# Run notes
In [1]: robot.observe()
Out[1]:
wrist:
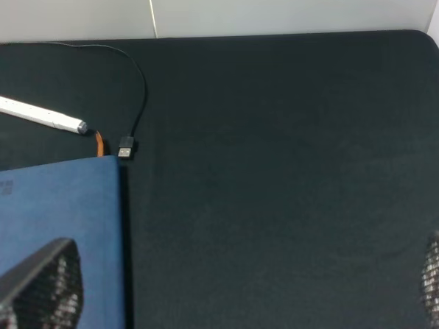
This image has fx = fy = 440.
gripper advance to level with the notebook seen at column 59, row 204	25.2cm.
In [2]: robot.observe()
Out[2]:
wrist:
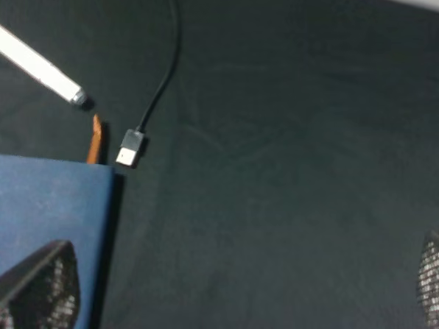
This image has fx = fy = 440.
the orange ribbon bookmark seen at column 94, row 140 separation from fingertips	26.2cm.
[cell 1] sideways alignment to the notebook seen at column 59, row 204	Left: 15.9cm.
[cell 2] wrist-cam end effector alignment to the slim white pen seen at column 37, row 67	Left: 16.4cm; up: 0.1cm.
